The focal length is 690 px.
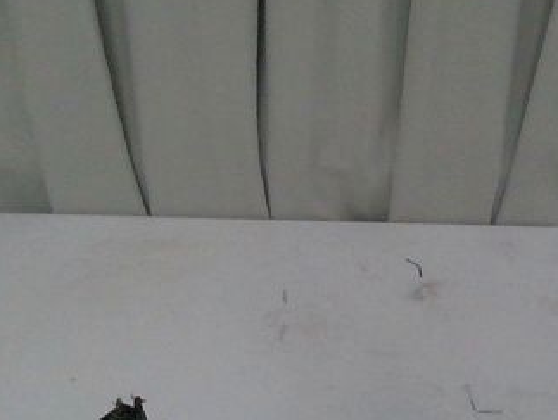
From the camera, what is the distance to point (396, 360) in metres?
0.51

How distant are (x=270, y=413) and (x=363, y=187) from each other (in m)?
0.28

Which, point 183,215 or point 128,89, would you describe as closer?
point 128,89

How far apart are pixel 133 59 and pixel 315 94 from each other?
0.524 ft

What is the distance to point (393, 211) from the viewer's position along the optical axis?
2.252 ft

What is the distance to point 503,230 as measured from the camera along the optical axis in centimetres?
68.3

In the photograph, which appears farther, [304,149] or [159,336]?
[304,149]

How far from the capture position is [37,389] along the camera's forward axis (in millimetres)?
495

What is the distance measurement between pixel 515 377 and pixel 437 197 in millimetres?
232

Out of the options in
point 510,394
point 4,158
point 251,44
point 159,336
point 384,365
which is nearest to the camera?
point 510,394

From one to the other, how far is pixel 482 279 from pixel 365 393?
0.627 feet

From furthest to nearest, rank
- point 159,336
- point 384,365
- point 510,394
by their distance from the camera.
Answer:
point 159,336 > point 384,365 > point 510,394

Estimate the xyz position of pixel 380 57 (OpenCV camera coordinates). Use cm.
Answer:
(8.9, -13.1, 60.2)

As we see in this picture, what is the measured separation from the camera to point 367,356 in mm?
512

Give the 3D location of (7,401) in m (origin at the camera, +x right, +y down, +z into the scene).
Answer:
(-0.185, 0.132, 0.483)

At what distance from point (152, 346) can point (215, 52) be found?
254 mm

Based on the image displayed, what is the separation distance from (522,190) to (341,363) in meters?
0.28

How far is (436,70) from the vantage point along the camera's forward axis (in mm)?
591

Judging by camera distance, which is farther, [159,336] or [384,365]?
[159,336]

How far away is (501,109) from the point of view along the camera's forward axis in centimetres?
60.8

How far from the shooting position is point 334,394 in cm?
47.6

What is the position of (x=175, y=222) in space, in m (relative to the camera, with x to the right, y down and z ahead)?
(-0.102, 0.013, 0.708)

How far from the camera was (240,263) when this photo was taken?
634 mm
